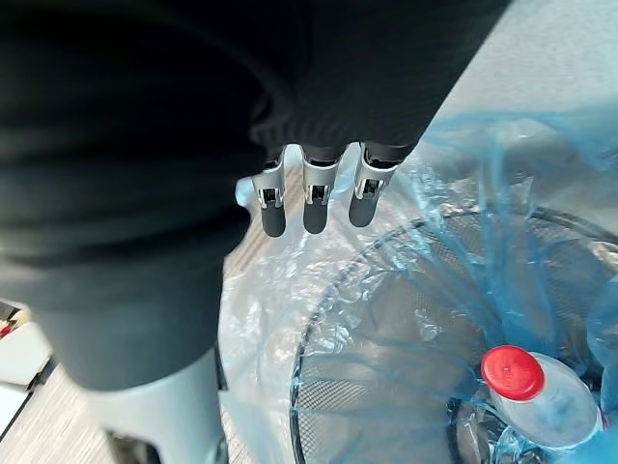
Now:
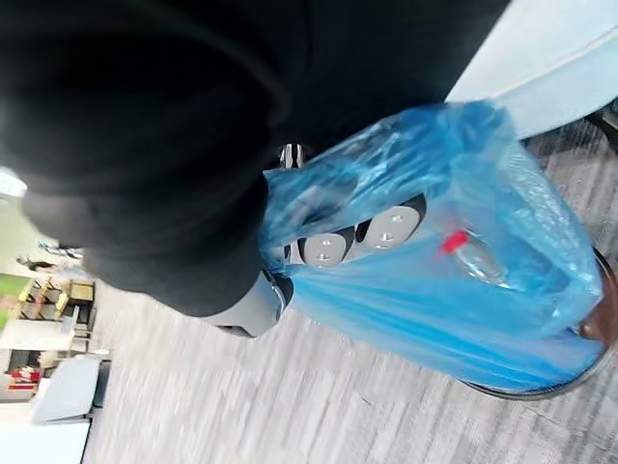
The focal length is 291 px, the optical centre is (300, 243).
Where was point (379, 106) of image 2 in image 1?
on the gripper
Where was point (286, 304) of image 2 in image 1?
moved
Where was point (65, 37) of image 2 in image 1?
on the gripper
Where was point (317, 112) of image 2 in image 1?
on the gripper
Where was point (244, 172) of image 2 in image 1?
on the gripper
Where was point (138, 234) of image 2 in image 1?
on the gripper
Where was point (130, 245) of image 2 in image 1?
on the gripper
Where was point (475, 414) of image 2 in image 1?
out of view
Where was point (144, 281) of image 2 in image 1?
on the gripper
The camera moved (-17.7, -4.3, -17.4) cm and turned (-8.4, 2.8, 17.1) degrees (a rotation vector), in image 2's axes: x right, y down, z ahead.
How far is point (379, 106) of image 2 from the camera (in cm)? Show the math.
Match in image 1: it moves with the camera, so can't triangulate
Depth ≈ 7.2 cm
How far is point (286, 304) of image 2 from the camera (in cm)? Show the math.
Match in image 1: it moved, so can't triangulate
Depth ≈ 12.4 cm
